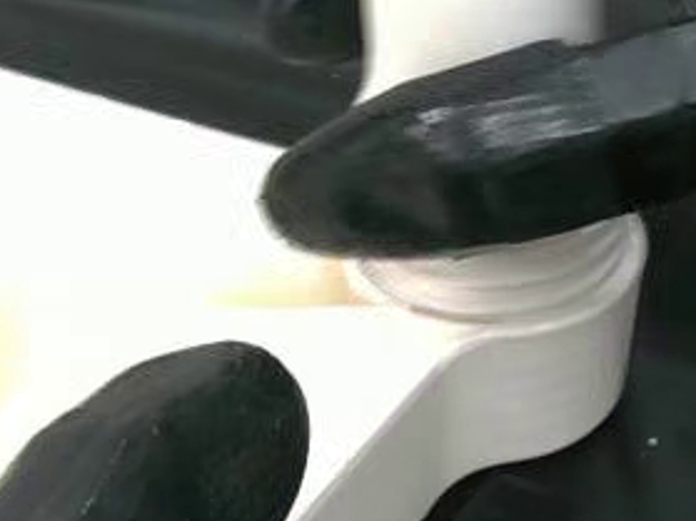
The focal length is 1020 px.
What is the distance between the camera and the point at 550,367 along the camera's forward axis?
0.165 meters

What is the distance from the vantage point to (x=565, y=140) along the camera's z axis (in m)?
0.113

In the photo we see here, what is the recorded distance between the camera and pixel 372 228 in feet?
0.426

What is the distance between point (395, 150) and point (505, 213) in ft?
0.050

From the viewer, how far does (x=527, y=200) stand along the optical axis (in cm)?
11.5

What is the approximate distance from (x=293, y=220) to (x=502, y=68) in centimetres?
3.9

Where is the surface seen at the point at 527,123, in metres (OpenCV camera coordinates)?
(0.021, -0.016, 0.115)

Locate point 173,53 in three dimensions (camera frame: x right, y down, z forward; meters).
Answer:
(-0.051, -0.062, 0.324)

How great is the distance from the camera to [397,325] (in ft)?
0.550

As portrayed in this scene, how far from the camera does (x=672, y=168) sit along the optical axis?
11.8 centimetres

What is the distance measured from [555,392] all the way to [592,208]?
59 mm

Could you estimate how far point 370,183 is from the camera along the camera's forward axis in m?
0.125

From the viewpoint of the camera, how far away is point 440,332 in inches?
6.44

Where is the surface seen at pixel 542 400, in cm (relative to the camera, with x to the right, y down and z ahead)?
(3.3, 2.4, 17.0)

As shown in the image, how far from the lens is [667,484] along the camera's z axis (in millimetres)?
176
